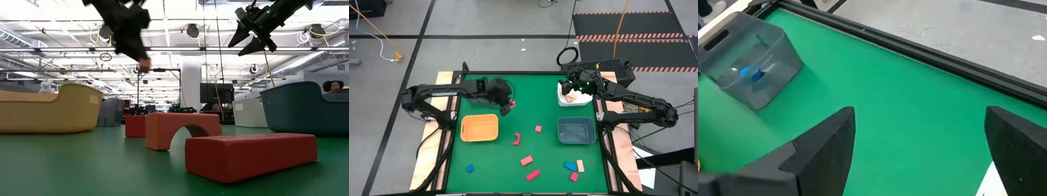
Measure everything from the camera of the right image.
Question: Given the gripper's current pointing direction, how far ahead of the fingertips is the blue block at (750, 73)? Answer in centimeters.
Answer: 29.8cm

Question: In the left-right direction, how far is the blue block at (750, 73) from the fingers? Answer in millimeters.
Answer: left 232mm

